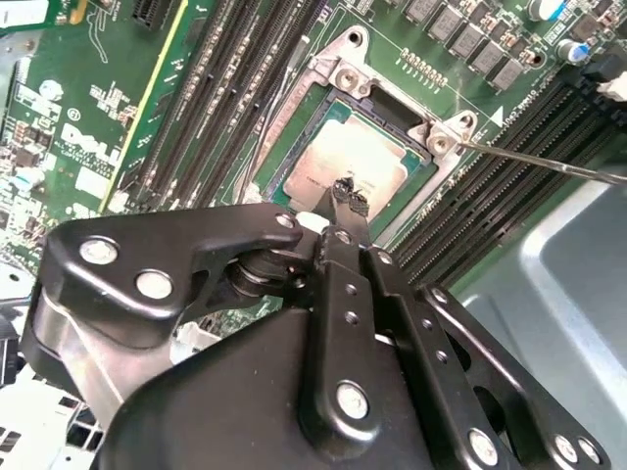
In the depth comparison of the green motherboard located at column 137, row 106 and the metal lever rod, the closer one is the metal lever rod.
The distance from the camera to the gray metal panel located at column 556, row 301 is 159 millimeters.
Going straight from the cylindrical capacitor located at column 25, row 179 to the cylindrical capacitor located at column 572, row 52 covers 225 millimeters.
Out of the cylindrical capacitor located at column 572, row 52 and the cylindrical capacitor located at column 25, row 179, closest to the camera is the cylindrical capacitor located at column 572, row 52.
